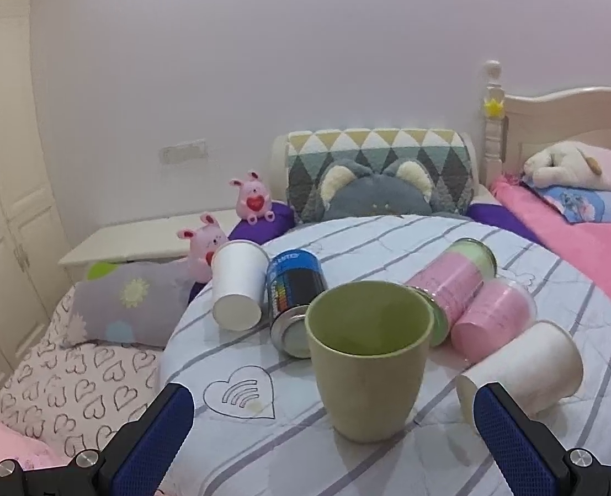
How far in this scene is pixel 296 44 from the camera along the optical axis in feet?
3.810

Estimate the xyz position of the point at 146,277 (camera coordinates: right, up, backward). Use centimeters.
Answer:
(-55.0, -8.8, -108.1)

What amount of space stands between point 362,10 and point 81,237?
1855mm

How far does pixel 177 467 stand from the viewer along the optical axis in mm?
224

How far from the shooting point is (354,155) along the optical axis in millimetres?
1153

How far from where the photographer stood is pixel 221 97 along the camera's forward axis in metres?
1.294

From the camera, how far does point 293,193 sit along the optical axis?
1.196 metres

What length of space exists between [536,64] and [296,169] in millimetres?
1100

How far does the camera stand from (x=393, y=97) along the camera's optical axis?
3.954 feet

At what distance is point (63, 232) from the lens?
1.683 meters

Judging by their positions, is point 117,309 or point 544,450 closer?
point 544,450

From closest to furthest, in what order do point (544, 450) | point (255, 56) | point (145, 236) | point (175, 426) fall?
point (544, 450) < point (175, 426) < point (255, 56) < point (145, 236)

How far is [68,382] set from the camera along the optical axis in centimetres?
85.7

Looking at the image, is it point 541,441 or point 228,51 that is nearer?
point 541,441

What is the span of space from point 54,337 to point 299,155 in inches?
47.67

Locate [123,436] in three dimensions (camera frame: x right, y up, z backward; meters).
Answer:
(-0.051, -0.049, -0.072)

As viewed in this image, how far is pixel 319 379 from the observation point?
0.198 metres

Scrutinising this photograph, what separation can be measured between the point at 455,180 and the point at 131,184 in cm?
145.6

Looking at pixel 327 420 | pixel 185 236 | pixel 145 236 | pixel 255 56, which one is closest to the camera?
pixel 327 420

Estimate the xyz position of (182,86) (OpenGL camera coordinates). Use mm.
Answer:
(-536, 705, -1287)

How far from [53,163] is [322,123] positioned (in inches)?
60.01

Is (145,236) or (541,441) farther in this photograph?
(145,236)

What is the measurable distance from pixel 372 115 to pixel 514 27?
74.3 cm
